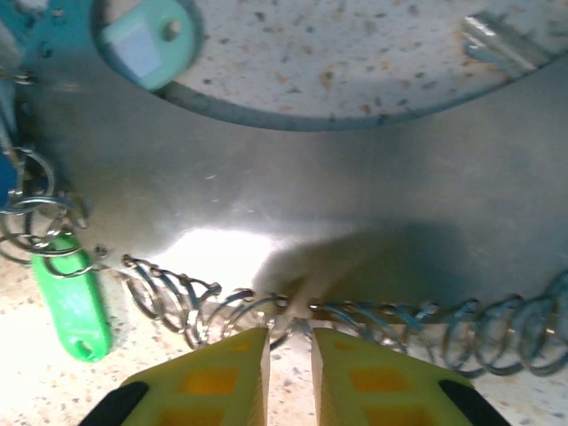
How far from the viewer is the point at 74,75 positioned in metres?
0.102

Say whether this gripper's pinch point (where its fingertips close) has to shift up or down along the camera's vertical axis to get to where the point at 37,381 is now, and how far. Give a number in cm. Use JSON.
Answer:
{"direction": "down", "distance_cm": 3.1}

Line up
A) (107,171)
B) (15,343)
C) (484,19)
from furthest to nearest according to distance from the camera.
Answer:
(15,343) → (107,171) → (484,19)

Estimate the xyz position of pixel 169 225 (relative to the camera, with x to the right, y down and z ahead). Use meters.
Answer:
(-0.036, 0.003, 0.107)

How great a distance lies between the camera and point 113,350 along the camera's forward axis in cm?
12.4

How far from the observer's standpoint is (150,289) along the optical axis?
114 millimetres

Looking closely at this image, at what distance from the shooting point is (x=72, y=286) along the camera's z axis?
11.7 cm

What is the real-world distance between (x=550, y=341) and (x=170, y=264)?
10.9 centimetres

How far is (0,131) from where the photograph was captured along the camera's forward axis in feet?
0.338

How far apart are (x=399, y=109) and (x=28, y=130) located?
0.112 meters

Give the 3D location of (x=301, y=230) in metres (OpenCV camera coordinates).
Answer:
(0.005, 0.004, 0.098)

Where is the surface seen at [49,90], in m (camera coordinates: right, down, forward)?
(-0.072, -0.039, 0.105)

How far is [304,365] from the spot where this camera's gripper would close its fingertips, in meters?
0.020

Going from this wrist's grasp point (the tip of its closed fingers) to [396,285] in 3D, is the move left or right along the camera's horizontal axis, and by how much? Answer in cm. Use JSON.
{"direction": "right", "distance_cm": 2.9}

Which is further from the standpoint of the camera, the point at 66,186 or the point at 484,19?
the point at 66,186

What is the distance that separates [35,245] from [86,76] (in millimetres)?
58

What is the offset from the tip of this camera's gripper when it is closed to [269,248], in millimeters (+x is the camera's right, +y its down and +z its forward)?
(-6, -25, 9)

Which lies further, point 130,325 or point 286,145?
point 130,325

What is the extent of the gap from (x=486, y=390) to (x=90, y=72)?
0.146 m

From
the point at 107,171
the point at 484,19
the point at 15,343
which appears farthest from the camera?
the point at 15,343

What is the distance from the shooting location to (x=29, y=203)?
0.351ft

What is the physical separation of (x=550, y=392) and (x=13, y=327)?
0.595 feet

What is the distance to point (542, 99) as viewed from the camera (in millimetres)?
78

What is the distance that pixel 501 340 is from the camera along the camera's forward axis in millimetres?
93

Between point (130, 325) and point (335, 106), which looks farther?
point (130, 325)

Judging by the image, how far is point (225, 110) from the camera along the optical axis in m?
0.095

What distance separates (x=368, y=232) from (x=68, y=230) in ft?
0.313
